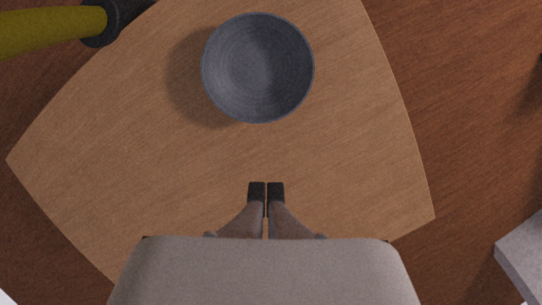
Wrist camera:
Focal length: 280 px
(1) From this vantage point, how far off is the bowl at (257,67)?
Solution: The camera is 15.9 in from the bowl at (257,67).
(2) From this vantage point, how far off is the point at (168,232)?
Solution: The camera is 21.5 in from the point at (168,232).
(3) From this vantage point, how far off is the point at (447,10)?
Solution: The camera is 43.2 in from the point at (447,10).
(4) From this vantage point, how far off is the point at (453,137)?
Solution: The camera is 55.1 in from the point at (453,137).
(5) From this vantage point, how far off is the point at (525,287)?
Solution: The camera is 54.1 in from the point at (525,287).
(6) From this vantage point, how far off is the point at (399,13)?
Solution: The camera is 44.1 in from the point at (399,13).
